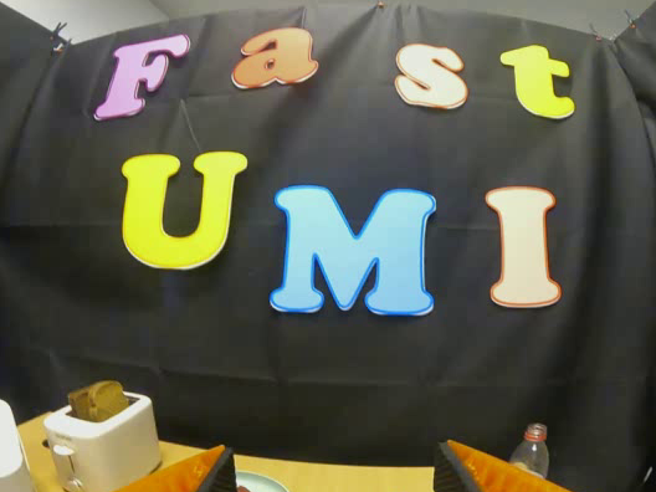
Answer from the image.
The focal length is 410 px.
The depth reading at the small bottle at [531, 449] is 42 cm.
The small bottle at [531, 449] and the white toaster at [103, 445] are 63 cm apart.
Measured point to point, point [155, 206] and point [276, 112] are 40 cm apart.
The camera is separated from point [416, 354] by 81 cm.
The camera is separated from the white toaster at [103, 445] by 47 cm.
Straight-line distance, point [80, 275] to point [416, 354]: 88 cm.
